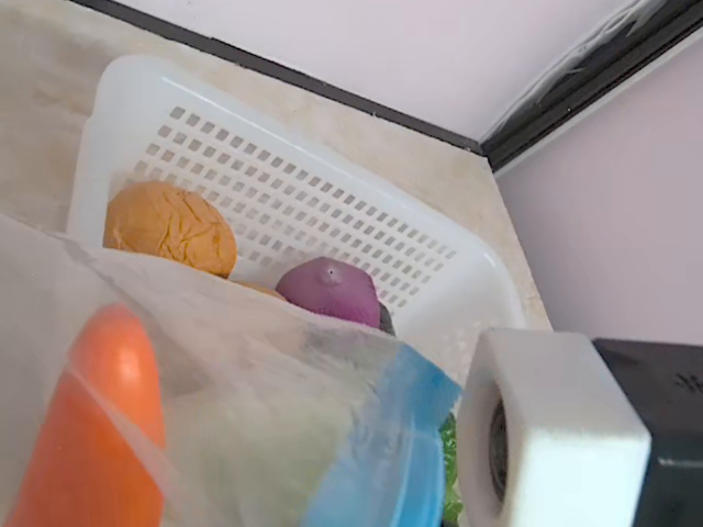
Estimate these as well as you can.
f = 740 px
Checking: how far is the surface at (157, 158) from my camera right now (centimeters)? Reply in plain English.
Depth: 43.5 cm.
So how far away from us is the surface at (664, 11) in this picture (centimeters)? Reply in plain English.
I'd estimate 83.7 cm.
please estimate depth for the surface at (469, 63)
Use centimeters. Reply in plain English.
83.3 cm.
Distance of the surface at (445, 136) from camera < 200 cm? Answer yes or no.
yes
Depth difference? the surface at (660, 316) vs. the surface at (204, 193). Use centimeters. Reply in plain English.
35.6 cm, approximately.
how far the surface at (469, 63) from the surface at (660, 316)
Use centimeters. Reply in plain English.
Straight line: 33.3 cm.
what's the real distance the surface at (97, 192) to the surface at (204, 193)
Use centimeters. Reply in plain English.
About 13.1 cm, straight-line.
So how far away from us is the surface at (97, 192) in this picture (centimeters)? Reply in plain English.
Estimated at 33.6 cm.
